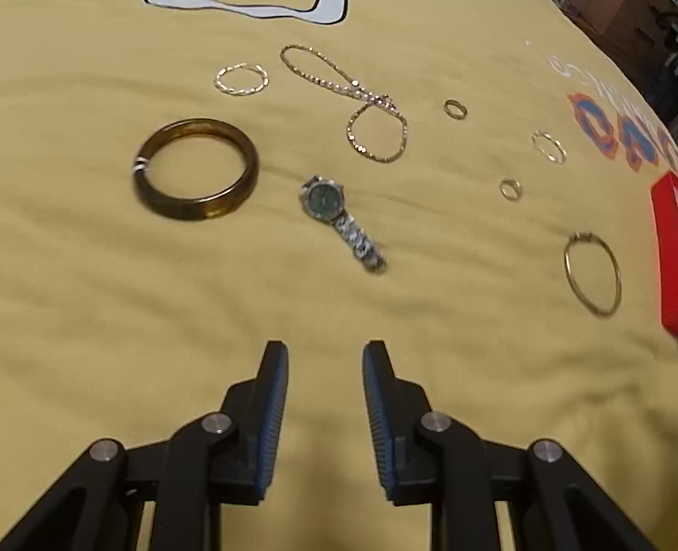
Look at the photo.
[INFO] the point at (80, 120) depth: 7.9 inches
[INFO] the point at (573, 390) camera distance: 7.5 inches
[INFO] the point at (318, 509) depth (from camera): 5.7 inches
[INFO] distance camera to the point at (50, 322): 5.8 inches
